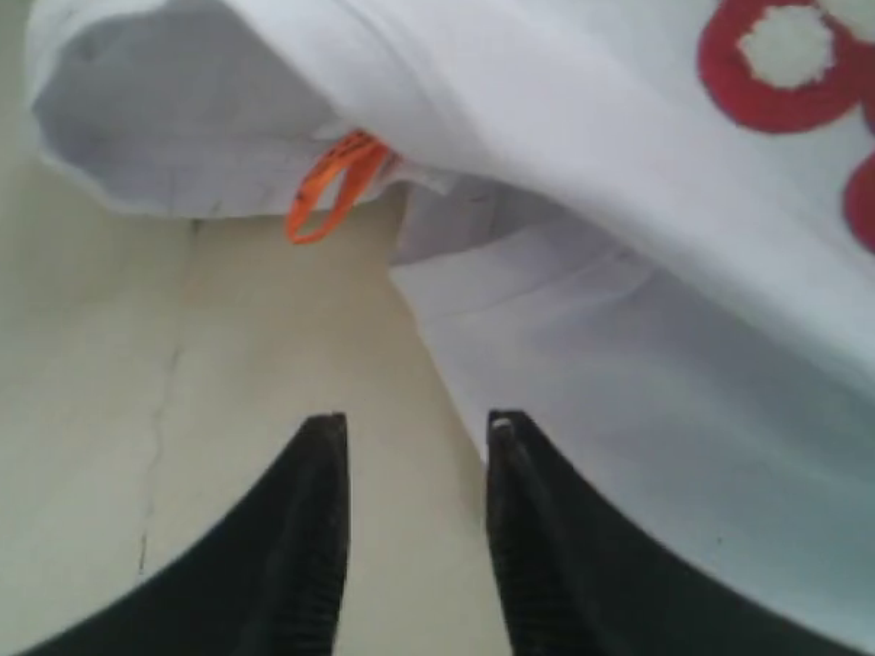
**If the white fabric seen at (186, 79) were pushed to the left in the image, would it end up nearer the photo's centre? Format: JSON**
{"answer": "no"}

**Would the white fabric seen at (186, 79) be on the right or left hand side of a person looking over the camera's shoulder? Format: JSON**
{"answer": "left"}

